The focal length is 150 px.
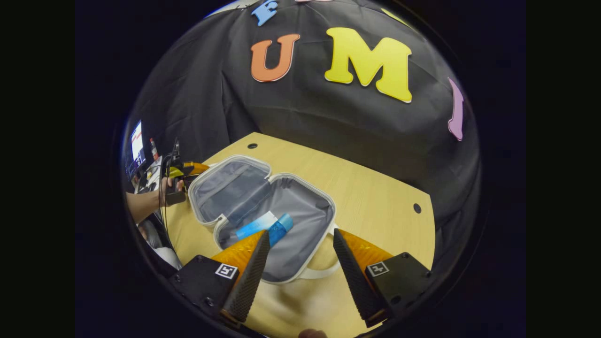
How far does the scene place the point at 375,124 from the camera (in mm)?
542

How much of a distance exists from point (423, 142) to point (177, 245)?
985mm

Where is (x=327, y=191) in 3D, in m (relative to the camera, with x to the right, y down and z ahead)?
(0.103, 0.031, 0.511)

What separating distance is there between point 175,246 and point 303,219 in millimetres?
409

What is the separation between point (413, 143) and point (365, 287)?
67.1cm

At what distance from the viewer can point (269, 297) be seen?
0.252m

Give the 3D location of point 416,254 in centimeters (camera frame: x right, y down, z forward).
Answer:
(35.0, 23.7, 30.1)

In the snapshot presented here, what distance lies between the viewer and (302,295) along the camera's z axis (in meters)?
0.259

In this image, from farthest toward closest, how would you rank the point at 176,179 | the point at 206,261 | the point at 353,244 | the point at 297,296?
the point at 176,179, the point at 297,296, the point at 353,244, the point at 206,261

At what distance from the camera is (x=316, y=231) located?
341mm

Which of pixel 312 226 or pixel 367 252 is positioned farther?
pixel 312 226

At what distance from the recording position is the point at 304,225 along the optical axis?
364mm

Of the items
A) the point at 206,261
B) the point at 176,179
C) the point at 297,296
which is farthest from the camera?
the point at 176,179

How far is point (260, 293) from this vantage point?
0.845 ft

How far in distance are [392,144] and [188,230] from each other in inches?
33.21

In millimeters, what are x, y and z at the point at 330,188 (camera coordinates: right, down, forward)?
(117, 21, 522)

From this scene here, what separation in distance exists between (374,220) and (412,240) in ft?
0.512

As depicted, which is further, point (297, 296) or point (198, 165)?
point (198, 165)

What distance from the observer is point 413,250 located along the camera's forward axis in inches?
12.42

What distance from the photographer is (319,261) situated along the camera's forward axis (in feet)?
1.068

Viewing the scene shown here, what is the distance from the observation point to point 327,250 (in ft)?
1.137

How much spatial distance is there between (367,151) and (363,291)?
68.4 centimetres
